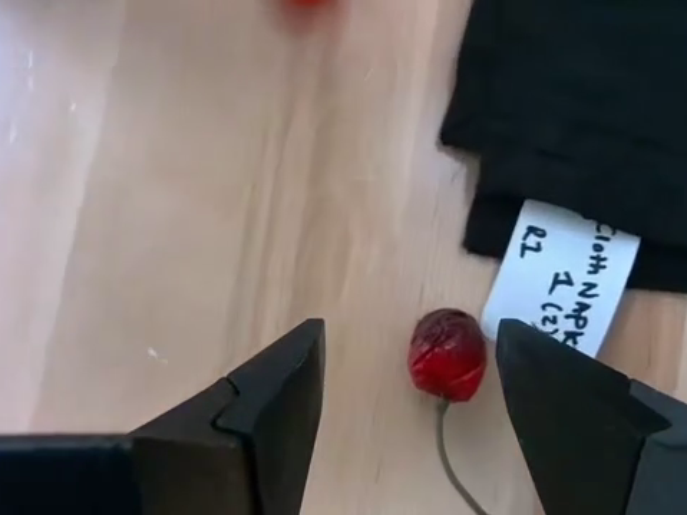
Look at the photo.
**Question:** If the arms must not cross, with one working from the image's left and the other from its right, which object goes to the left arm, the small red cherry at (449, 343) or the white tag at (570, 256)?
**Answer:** the small red cherry

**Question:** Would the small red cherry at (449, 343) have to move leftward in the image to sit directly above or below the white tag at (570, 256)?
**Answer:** no

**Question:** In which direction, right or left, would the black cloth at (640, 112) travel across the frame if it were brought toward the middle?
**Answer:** left

